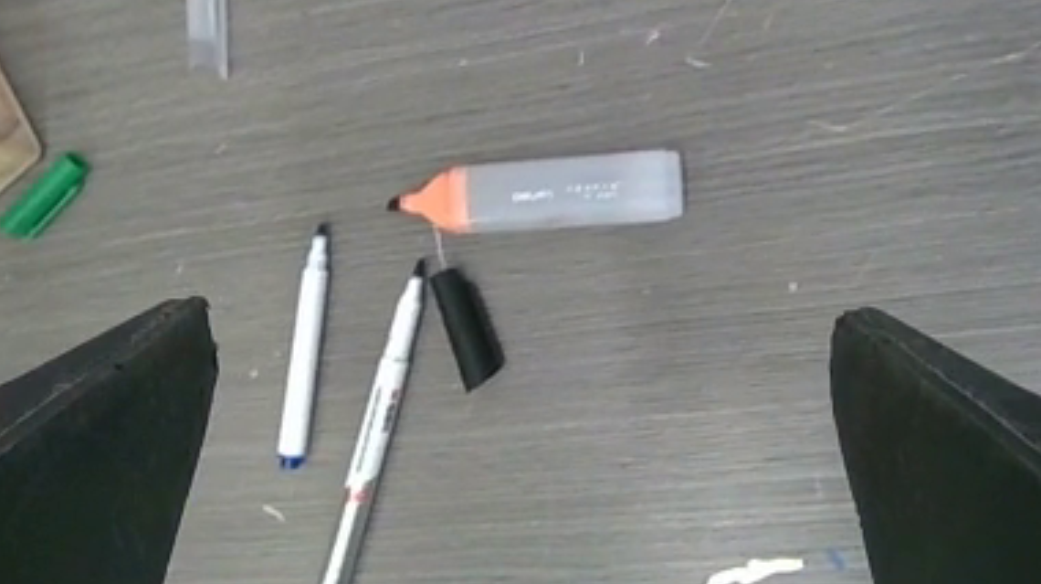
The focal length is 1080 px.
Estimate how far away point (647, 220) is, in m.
0.352
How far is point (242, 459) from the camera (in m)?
0.395
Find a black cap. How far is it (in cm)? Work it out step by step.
Location: (472, 335)
Endpoints: (450, 270), (486, 379)
Size in the image = √((486 − 450)² + (379 − 270)²) = 115 px
True size ≈ 3.9 cm
Depth = focal length × true size / size in the image = 1080 × 3.9 / 115 = 36.6 cm
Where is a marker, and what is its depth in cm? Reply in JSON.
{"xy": [398, 349], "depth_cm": 37.5}
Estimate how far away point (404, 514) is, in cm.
37.6
